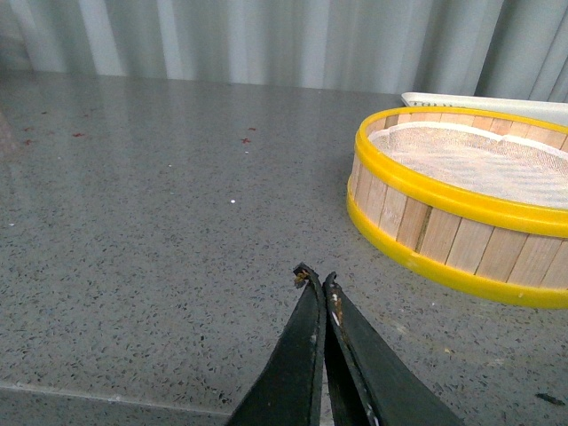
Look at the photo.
Relative to the camera, the surface at <443, 382> sits at a depth of 6.9 inches.
Comparing the surface at <257, 96> with the surface at <127, 366>, the object at greater depth is the surface at <257, 96>.
The z-distance from the camera to the surface at <523, 46> is 25.6 inches.
Seen from the camera, the surface at <253, 276> lies at a depth of 9.2 inches.
The camera sees the surface at <550, 90> at a depth of 26.9 inches.
